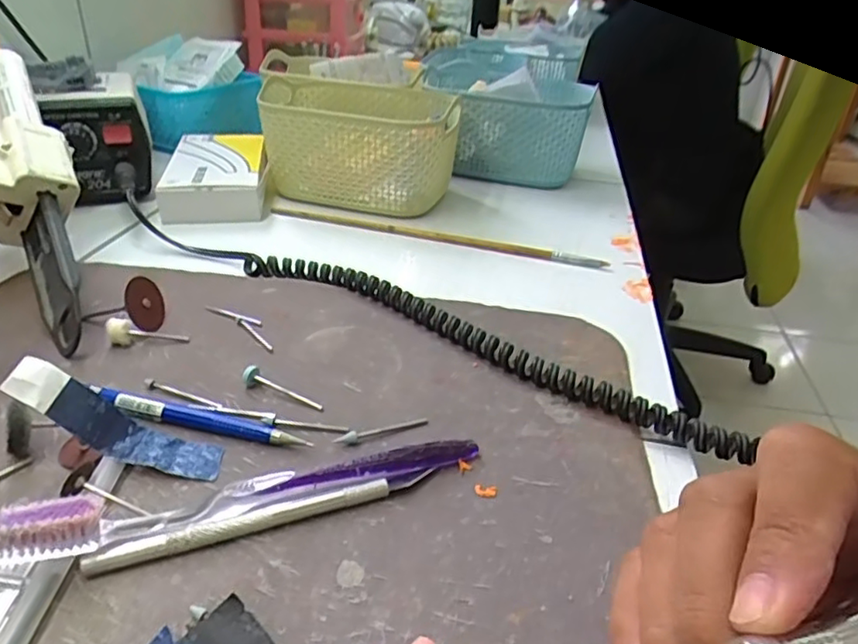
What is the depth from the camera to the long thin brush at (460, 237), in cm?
49.8
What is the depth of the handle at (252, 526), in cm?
24.3
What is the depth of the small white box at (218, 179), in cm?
55.4
